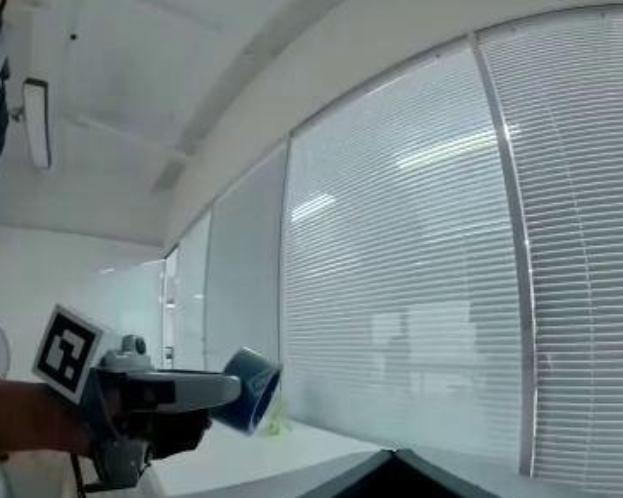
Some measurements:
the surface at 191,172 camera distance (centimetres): 315
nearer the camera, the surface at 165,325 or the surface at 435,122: surface at 435,122
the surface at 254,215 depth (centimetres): 162
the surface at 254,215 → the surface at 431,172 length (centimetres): 108
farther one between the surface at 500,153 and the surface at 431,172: surface at 431,172
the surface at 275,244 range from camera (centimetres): 137
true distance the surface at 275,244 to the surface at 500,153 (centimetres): 105
